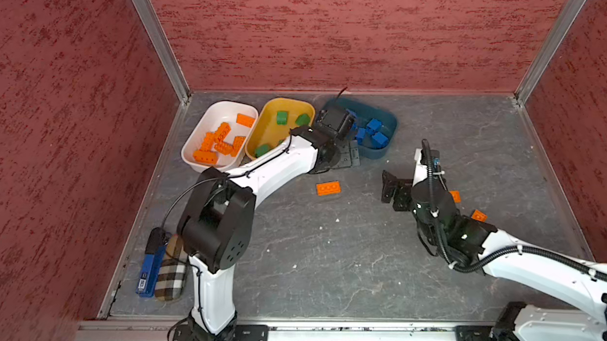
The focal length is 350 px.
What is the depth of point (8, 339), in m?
0.612
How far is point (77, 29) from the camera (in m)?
0.767
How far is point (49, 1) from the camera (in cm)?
68.8
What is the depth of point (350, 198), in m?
0.988
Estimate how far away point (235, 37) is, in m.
1.095
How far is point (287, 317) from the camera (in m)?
0.803
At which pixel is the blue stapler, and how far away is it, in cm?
(151, 266), 82.7 cm
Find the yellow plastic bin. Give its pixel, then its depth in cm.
(274, 119), 116.2 cm
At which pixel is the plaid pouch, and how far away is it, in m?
(171, 282), 0.803 m
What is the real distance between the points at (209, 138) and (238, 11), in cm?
38.4
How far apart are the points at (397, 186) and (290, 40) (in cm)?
59.0
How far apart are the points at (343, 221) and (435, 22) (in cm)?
62.7
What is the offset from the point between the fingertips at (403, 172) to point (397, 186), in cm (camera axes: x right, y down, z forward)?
-3.0, 1.9, -8.7
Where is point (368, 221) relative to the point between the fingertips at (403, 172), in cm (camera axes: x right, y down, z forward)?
-7.4, 14.3, 10.6
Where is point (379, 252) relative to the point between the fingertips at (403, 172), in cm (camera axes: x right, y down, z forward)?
-4.9, 20.8, 5.2
